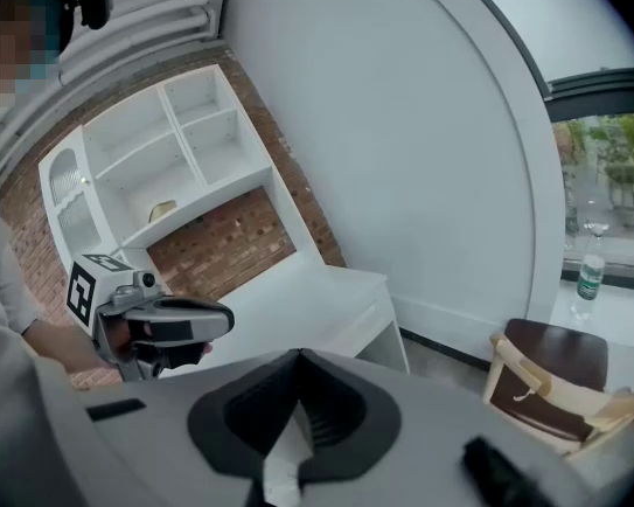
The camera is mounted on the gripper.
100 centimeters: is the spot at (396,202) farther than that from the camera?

No

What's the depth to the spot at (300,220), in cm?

77.5 centimeters

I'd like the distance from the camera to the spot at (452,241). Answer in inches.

23.2 inches

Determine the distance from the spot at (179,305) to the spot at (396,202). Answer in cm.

80.2 centimeters

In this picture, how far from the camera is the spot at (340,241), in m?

1.222 meters

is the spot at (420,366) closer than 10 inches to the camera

No

